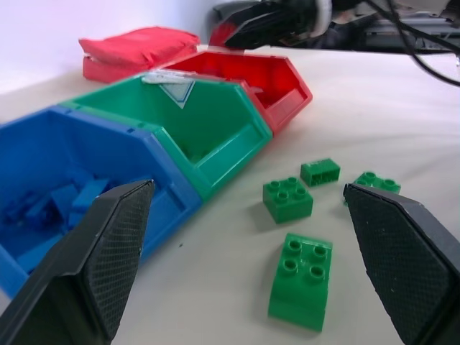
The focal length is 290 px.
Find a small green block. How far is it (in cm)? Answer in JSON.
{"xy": [323, 172], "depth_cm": 26.3}
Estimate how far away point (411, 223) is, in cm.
6.9
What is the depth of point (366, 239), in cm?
8.8
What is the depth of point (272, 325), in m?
0.165
